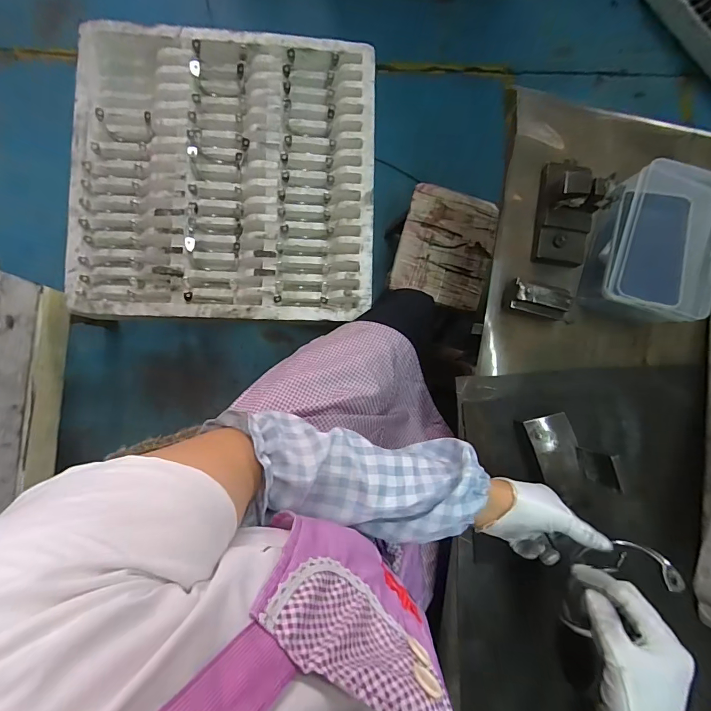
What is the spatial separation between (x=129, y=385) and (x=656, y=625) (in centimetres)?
132.1

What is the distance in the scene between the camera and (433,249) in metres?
0.952

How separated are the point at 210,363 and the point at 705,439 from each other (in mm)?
1227

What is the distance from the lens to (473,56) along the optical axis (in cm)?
139.5

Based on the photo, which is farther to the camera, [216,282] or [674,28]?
[674,28]

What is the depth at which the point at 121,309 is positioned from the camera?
72.2 cm

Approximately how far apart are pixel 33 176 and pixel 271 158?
1216mm

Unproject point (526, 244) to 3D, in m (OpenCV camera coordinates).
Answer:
(0.231, -0.150, 0.536)

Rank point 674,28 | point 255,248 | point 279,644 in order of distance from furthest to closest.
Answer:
point 674,28, point 255,248, point 279,644

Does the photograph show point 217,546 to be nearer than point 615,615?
Yes

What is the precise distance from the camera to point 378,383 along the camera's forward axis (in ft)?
1.949

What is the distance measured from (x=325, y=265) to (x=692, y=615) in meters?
0.765

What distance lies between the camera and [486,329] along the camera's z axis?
0.541m

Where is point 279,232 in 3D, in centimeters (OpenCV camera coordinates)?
(-14.4, -23.2, 74.9)

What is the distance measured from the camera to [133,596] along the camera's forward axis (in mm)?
163

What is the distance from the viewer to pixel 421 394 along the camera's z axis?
0.713 meters

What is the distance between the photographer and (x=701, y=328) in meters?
0.550

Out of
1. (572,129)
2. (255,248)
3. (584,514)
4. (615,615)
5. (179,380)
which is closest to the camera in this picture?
(615,615)

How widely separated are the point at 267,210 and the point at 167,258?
0.205m

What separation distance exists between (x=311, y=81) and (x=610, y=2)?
1.414 meters

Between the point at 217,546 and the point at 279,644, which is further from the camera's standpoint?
the point at 217,546

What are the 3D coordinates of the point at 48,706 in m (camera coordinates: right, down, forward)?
(-0.096, 0.110, 0.124)

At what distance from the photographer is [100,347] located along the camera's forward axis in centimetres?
126.8
